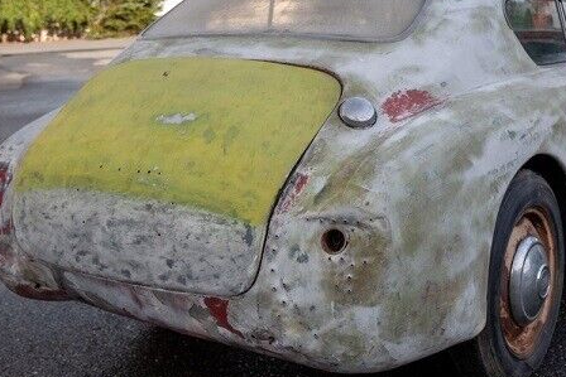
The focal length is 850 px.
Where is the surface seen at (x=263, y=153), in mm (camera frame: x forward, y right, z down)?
(2638, -57, -109)

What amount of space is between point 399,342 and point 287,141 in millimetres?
696

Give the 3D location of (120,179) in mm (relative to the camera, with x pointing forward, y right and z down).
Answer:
(2814, -511, -31)

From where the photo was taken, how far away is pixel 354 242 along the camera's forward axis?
2.40 metres

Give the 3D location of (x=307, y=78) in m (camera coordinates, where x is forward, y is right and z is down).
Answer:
(2.87, 0.08, -0.37)

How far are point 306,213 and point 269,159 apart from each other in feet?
0.82

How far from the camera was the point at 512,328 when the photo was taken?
9.93 ft

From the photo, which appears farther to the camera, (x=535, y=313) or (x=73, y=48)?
(x=73, y=48)

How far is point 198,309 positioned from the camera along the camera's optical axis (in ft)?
8.69

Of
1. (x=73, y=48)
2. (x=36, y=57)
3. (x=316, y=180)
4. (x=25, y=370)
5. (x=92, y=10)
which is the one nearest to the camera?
(x=316, y=180)

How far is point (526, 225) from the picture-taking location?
3.06 metres

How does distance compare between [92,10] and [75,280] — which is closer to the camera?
[75,280]

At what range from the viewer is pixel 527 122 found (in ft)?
9.65

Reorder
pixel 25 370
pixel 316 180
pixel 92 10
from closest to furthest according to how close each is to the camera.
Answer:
pixel 316 180 < pixel 25 370 < pixel 92 10

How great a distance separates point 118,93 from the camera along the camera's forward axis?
3179 millimetres

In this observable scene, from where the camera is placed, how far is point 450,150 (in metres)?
2.60

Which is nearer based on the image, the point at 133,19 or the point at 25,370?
the point at 25,370

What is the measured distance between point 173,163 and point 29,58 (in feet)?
83.2

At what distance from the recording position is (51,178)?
9.83 ft

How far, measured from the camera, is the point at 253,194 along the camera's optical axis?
2.57m

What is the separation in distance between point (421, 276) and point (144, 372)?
1.44 metres

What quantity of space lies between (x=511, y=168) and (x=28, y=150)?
68.2 inches

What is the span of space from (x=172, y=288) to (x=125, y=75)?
0.99 m
